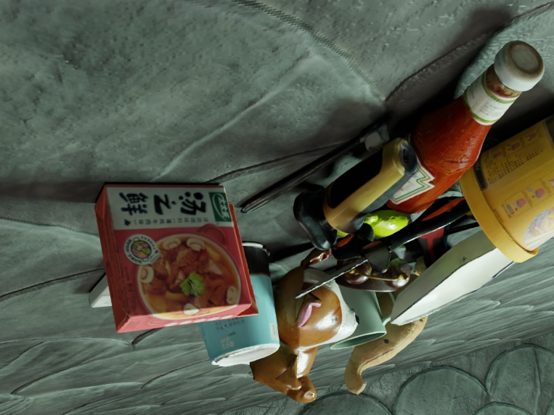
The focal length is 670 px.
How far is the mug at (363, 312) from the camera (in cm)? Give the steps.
Endpoints: (341, 285), (341, 349)
Actual size ~ 9.3 cm
Size in pixels = 349 - 285 = 64 px
Distance = focal length * actual size / size in pixels = 670 * 9.3 / 64 = 97.4 cm
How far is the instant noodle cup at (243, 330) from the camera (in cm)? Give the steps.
Endpoints: (245, 242), (258, 360)
Actual size ~ 13.6 cm
Size in pixels = sqrt((258 - 245)**2 + (360 - 242)**2) = 119 px
Distance = focal length * actual size / size in pixels = 670 * 13.6 / 119 = 76.6 cm
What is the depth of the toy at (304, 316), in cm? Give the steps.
Endpoints: (330, 251), (262, 384)
Actual size ~ 18.7 cm
Size in pixels = sqrt((330 - 262)**2 + (384 - 251)**2) = 149 px
Distance = focal length * actual size / size in pixels = 670 * 18.7 / 149 = 84.1 cm
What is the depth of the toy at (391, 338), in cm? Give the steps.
Endpoints: (389, 295), (348, 391)
Actual size ~ 16.3 cm
Size in pixels = sqrt((389 - 348)**2 + (391 - 295)**2) = 104 px
Distance = focal length * actual size / size in pixels = 670 * 16.3 / 104 = 105.0 cm
